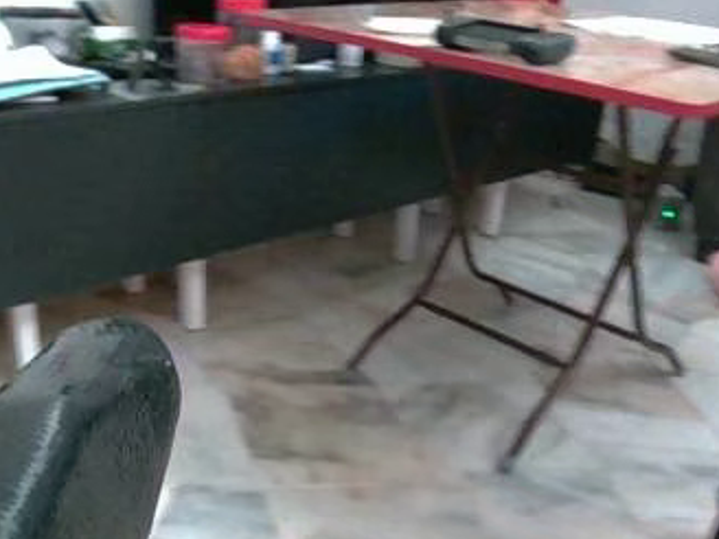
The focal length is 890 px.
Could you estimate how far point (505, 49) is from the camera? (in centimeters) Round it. Approximately 130 cm
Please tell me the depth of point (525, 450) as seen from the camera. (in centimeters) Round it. Approximately 160 cm
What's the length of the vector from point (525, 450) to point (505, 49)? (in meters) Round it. Approximately 0.72 m
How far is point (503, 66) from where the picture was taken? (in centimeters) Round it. Approximately 127 cm
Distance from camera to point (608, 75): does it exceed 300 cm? No
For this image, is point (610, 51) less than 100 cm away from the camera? No
